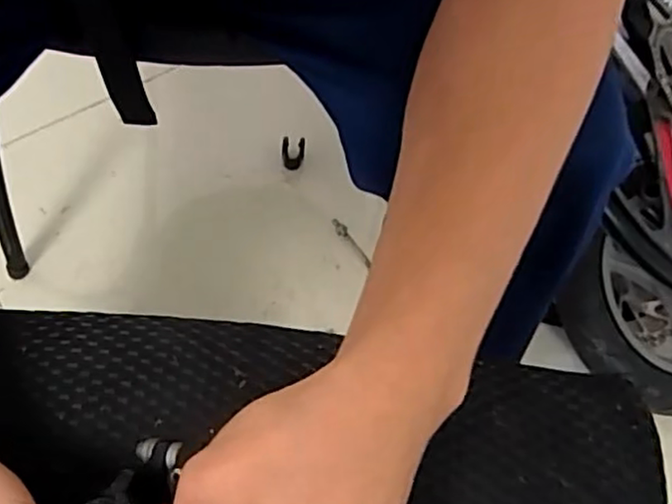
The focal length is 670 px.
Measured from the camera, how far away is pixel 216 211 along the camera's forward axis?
0.917m

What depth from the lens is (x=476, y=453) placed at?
1.020ft

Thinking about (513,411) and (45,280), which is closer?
(513,411)

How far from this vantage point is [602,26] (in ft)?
0.947

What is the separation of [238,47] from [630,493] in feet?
1.368

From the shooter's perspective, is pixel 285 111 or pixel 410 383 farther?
pixel 285 111

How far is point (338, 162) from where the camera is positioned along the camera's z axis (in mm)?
943

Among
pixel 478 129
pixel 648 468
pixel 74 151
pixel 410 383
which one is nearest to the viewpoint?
pixel 410 383

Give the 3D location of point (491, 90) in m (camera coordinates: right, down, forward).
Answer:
(0.057, -0.060, 0.266)

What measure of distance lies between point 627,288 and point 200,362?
65.2 cm

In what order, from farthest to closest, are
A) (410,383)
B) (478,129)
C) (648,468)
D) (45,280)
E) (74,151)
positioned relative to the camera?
(74,151), (45,280), (648,468), (478,129), (410,383)

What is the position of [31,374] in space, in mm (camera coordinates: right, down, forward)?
(-151, 61, 311)

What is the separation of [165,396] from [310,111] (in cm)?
70.9

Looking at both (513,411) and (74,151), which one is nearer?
(513,411)

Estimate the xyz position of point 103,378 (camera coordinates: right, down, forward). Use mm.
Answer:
(-115, 62, 312)

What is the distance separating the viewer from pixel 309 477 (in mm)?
203

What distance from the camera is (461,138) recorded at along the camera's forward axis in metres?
0.262

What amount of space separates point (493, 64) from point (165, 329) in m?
0.195

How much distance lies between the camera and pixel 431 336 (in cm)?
22.9

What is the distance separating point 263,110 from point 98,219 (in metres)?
0.282

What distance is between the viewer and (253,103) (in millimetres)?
964

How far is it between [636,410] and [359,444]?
0.186m

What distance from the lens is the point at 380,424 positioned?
215 millimetres
